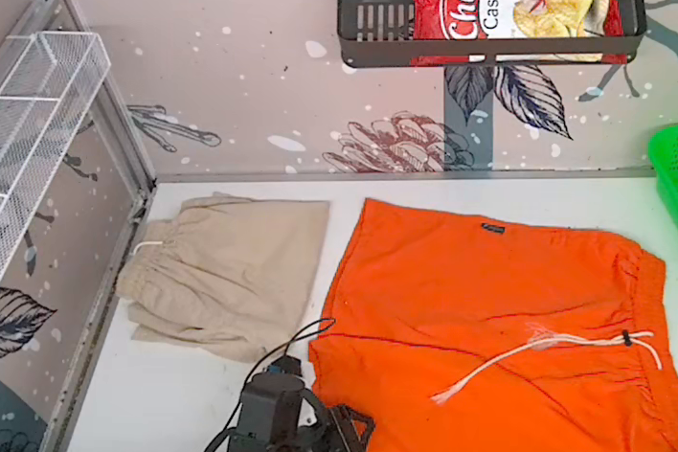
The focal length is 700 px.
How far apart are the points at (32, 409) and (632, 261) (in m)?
0.89
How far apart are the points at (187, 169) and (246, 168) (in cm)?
10.9
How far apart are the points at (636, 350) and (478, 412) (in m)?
0.24
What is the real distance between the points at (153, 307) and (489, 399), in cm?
51.3
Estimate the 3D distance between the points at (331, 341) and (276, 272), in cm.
17.0
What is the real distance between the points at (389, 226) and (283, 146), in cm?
25.1
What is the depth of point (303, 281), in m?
1.07
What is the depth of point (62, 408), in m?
1.01
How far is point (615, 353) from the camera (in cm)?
99.3
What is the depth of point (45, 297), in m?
0.99
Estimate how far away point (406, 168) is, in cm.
126.9
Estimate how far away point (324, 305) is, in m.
1.06
